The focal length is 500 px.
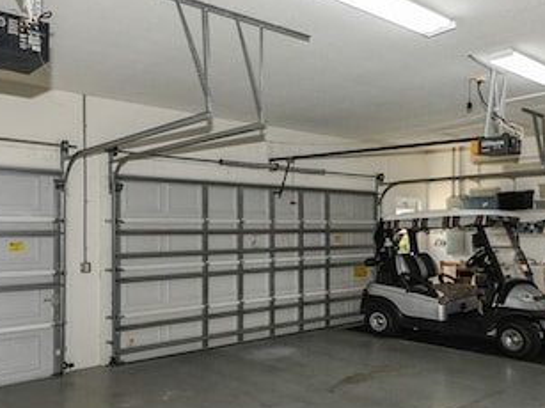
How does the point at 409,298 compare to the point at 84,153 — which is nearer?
the point at 84,153

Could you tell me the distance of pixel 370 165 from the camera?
9457 mm

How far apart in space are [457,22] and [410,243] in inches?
182

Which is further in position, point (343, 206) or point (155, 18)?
point (343, 206)

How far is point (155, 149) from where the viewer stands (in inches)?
226

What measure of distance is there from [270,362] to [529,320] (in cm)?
314

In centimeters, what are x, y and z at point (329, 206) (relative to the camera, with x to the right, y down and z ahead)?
(87, 7, 851)

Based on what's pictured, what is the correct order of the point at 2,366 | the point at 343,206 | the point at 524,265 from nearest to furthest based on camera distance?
the point at 2,366 < the point at 524,265 < the point at 343,206

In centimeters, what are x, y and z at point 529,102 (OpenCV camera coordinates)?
(304, -120, 673)

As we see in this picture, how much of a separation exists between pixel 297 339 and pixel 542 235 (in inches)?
181

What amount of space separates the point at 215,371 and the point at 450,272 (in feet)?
18.6

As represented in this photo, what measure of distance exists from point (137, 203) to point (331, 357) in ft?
10.1

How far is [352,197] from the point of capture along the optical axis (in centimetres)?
900

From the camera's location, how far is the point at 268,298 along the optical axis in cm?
742

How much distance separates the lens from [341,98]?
6.33 meters

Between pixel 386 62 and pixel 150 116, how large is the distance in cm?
284

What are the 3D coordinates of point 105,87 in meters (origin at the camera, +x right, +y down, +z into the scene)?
(-1.83, -1.25, 5.36)

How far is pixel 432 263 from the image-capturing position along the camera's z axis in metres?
7.97

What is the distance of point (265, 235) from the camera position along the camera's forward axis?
7424 mm

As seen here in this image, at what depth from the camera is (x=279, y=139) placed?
785 cm

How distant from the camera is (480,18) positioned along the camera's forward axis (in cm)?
408

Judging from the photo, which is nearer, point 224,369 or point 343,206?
point 224,369

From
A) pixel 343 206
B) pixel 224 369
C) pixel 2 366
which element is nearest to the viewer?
pixel 2 366
